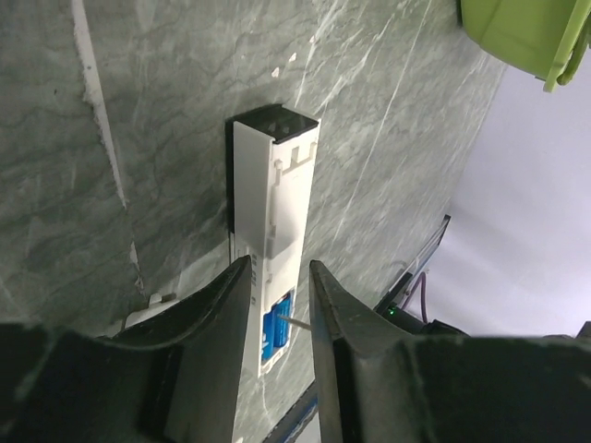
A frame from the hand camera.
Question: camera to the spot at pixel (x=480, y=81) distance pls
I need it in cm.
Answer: approximately 42 cm

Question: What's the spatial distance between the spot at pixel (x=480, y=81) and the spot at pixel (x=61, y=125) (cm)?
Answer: approximately 46 cm

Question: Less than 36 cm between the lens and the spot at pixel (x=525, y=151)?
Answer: no

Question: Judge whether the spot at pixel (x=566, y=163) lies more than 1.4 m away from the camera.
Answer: no

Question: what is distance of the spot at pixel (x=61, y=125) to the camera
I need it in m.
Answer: approximately 0.09 m

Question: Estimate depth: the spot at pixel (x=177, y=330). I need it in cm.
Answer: approximately 8 cm

